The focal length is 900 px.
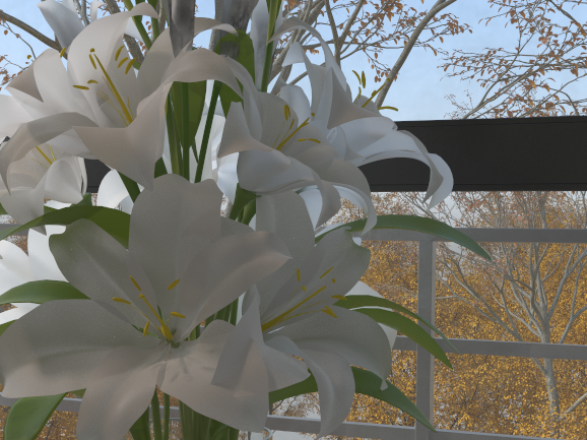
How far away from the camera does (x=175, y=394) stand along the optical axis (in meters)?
0.60

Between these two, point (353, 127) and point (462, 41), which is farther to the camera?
point (462, 41)

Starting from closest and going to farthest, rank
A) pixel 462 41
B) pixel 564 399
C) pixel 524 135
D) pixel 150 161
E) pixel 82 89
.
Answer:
1. pixel 150 161
2. pixel 82 89
3. pixel 524 135
4. pixel 462 41
5. pixel 564 399

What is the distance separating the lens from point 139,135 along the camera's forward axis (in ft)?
1.97

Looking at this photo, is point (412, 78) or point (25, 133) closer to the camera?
point (25, 133)

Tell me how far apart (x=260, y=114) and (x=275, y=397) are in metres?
0.23

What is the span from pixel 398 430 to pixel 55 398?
14.2 feet

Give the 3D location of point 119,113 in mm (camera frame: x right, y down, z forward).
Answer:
(-141, -86, 726)

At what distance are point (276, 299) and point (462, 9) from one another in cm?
257

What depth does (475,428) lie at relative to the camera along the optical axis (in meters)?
48.1

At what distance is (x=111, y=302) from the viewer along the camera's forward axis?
654 mm

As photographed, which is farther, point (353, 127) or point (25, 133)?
point (353, 127)

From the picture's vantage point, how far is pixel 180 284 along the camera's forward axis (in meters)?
0.68

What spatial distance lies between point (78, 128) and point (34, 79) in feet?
0.16

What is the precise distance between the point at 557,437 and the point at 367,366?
32.8 metres

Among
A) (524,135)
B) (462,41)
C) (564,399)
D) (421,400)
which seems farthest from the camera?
(564,399)

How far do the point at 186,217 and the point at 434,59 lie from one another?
265 cm

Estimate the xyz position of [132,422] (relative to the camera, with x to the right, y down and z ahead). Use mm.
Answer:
(-107, 134, 590)

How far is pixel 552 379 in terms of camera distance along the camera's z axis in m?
31.4

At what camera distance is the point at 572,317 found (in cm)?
3247

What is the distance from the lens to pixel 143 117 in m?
0.61

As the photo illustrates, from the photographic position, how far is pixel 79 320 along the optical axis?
64 centimetres

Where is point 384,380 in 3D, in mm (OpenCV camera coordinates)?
(73, 128, 721)
